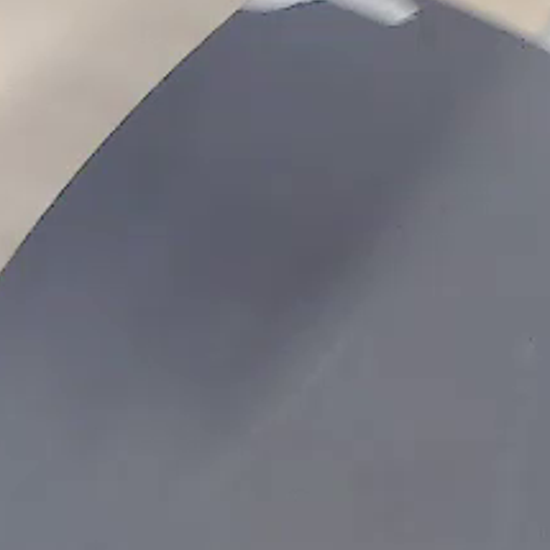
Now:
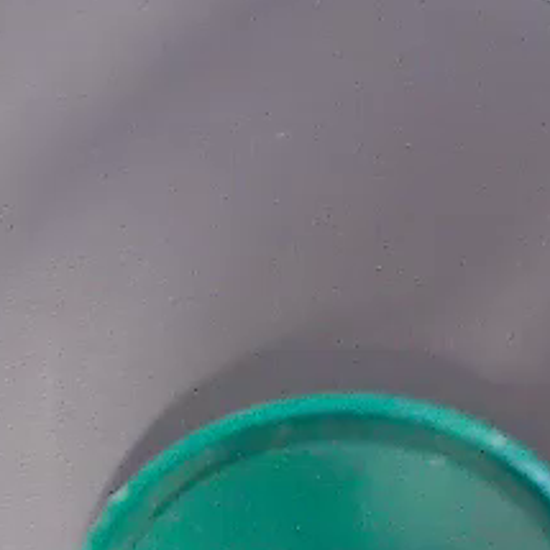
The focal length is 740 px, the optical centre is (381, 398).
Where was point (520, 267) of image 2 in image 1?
out of view
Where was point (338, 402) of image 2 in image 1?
out of view
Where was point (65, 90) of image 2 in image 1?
out of view
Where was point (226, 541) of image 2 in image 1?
out of view
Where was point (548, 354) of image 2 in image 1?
out of view
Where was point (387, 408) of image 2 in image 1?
out of view
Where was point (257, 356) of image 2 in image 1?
out of view
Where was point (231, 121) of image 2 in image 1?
out of view
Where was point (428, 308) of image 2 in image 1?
out of view
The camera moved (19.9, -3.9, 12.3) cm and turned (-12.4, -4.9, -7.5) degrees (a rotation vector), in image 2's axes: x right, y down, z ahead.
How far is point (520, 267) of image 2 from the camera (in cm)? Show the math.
Match in image 1: out of view, so can't triangulate
Depth by eye ≈ 10.3 cm
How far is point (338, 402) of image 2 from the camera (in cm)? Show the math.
Match in image 1: out of view, so can't triangulate
Depth by eye ≈ 9.5 cm
